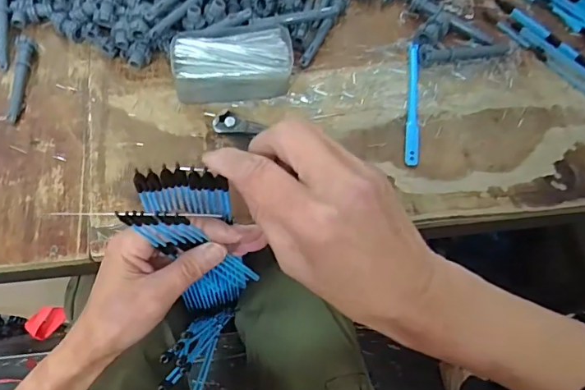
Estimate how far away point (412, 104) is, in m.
0.47
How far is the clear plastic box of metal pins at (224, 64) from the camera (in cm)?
46.5
